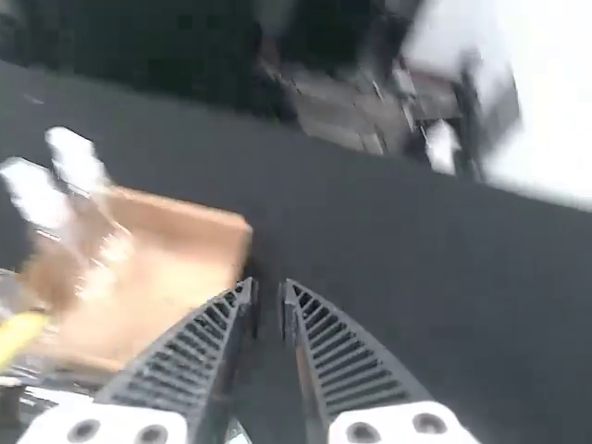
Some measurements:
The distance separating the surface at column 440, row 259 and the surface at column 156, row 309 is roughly 288 mm.
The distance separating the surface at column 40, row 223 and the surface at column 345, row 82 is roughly 1616 mm.
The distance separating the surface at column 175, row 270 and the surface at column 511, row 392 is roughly 325 mm.
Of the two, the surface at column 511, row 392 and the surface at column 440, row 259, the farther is the surface at column 440, row 259.
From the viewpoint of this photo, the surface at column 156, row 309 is 382 mm away.
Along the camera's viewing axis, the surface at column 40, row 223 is 295 mm out.
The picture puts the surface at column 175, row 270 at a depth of 405 mm.
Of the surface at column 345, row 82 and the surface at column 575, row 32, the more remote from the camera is the surface at column 345, row 82.
